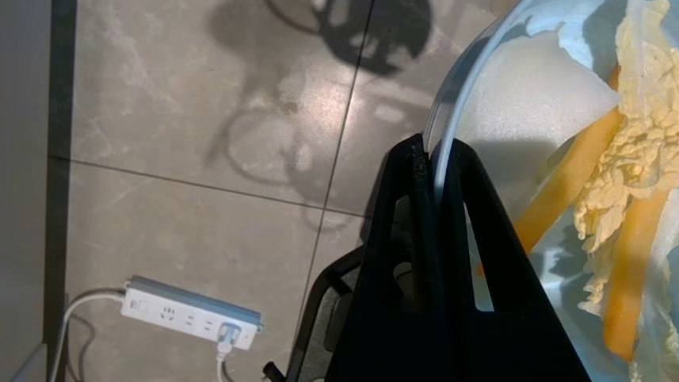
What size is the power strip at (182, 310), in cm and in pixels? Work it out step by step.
Actual span ~ 21.8 cm
Endpoints: (125, 294), (258, 332)
Span in pixels = sqrt((258 - 125)**2 + (332 - 294)**2) = 138 px
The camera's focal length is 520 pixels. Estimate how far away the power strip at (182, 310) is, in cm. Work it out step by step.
Depth = focal length * actual span / span in pixels = 520 * 21.8 / 138 = 82.1 cm
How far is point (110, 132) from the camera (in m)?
0.74
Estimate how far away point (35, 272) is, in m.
0.68
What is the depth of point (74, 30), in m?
0.68
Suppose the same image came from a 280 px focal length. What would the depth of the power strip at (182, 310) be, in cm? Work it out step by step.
Depth = focal length * actual span / span in pixels = 280 * 21.8 / 138 = 44.2 cm
